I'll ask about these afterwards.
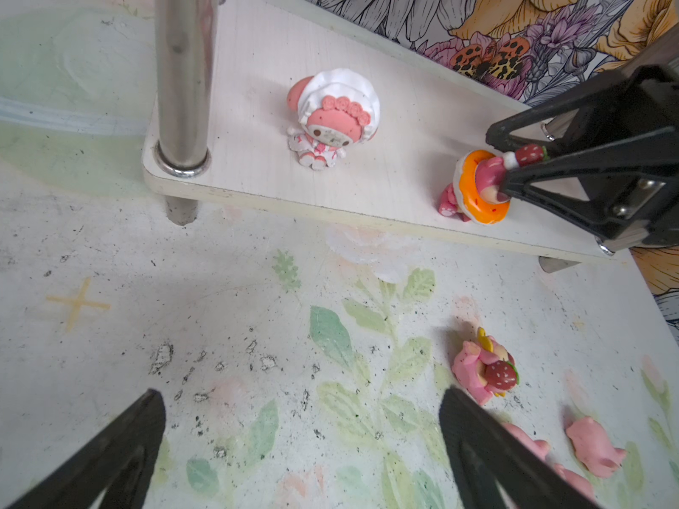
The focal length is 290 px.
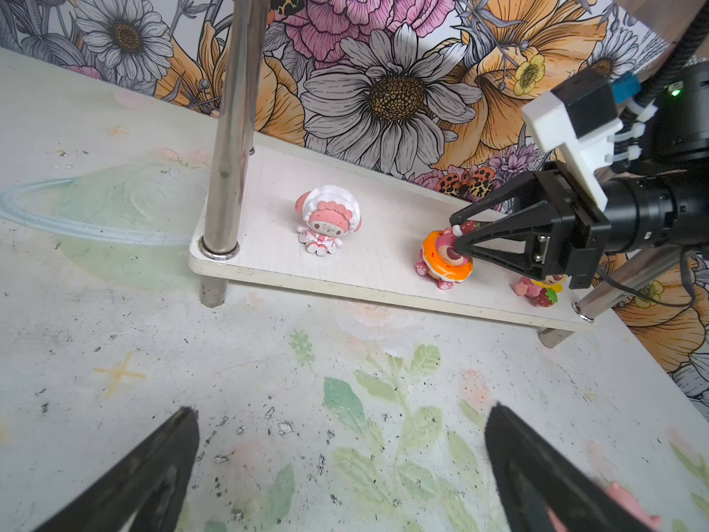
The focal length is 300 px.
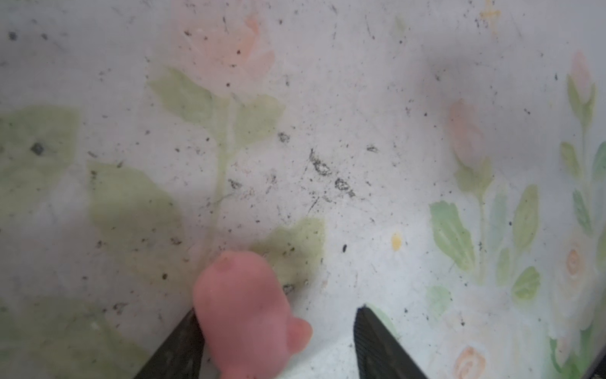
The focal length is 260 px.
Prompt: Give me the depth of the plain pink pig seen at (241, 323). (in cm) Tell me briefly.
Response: I'd say 8.5 cm.

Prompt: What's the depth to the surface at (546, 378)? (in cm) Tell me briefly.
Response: Close to 21.7 cm.

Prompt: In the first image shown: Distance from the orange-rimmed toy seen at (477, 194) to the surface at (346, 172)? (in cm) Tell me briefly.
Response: Around 9.6 cm, point to point.

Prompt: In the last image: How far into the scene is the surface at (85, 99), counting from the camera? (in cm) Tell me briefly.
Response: It's about 8.0 cm away.

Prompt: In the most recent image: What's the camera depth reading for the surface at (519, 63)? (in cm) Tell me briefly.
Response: Approximately 21.0 cm.

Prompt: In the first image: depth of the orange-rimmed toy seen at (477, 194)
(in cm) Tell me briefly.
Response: 22.1 cm, roughly.

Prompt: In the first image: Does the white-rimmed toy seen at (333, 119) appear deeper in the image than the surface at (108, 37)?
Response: No

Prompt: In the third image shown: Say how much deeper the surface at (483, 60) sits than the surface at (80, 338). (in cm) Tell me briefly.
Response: 10.9 cm more distance.

